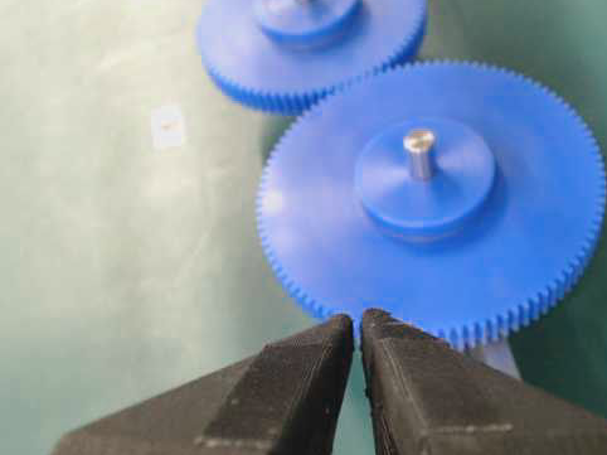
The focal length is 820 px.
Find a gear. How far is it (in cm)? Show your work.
Location: (433, 195)
Opposite edges: (267, 163), (599, 233)
Size in pixels = sqrt((599 - 267)^2 + (233 - 163)^2) = 339 px
Real size: about 15.0 cm
Distance = focal length * real size / size in pixels = 820 * 15.0 / 339 = 36.3 cm
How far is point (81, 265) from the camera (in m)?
0.432
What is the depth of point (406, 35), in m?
0.407
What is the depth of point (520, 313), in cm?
32.3
